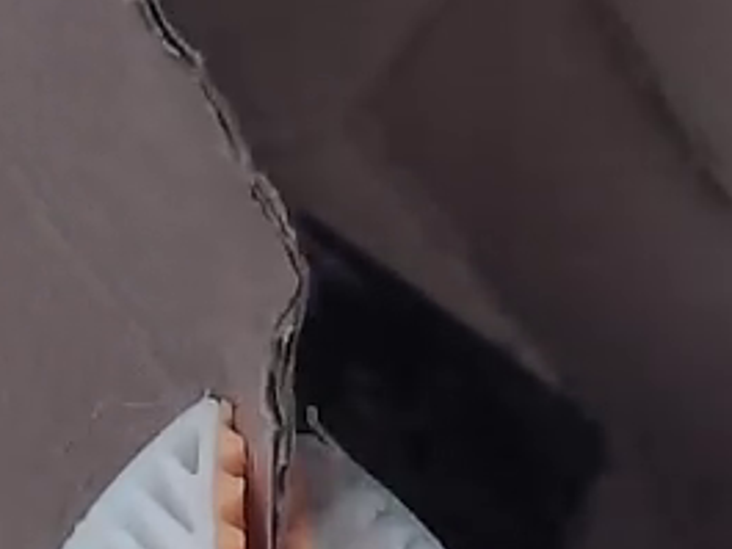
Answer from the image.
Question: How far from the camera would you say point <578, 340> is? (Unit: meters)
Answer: 0.28

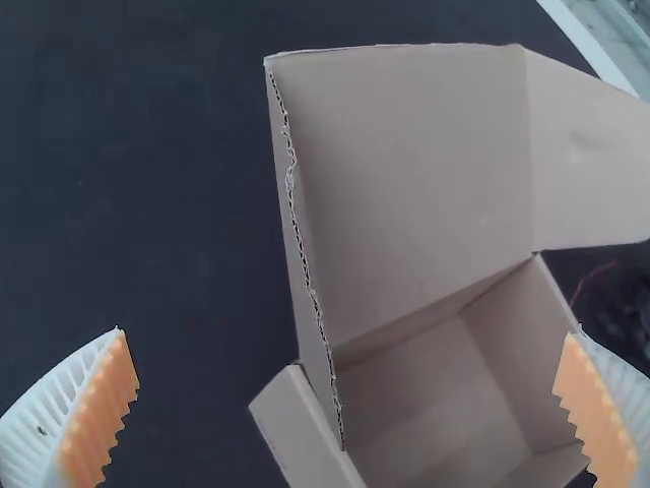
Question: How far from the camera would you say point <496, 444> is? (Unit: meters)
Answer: 0.36

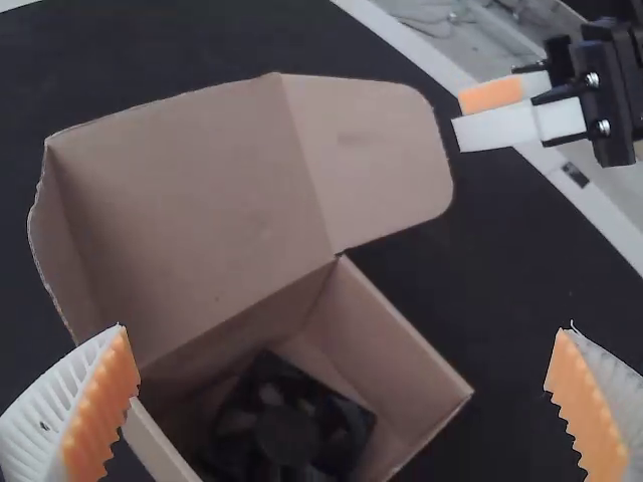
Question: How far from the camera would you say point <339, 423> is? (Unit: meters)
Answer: 0.38

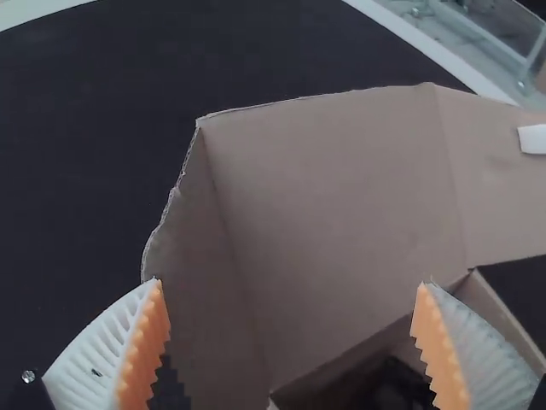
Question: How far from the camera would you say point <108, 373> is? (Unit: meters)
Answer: 0.11

